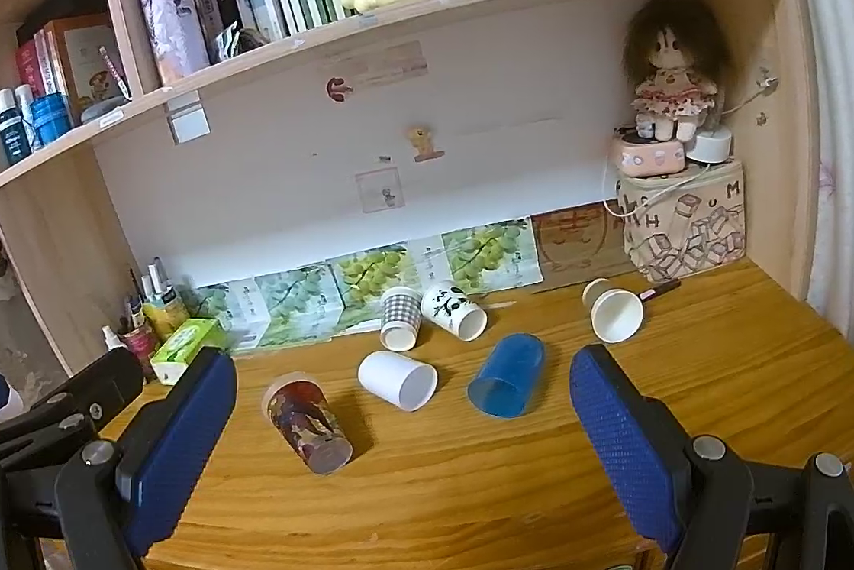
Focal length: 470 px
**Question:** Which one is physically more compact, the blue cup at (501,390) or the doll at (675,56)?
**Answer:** the blue cup

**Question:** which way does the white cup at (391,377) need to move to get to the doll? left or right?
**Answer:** right

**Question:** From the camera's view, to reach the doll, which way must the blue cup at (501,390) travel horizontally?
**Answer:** right

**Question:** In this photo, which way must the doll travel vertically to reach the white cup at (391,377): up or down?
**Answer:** down

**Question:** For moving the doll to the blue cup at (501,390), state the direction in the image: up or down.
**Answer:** down

